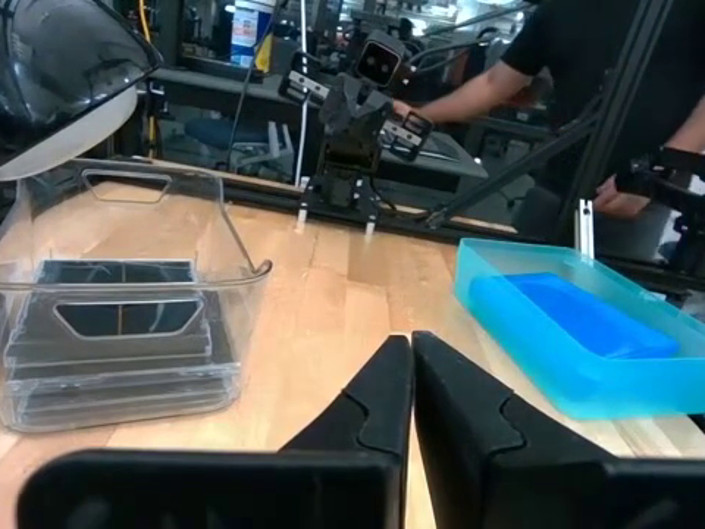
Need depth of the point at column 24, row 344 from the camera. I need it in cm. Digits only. 27.0
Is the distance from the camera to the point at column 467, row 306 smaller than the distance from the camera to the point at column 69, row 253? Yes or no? No.
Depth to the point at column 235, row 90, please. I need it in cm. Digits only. 116.8
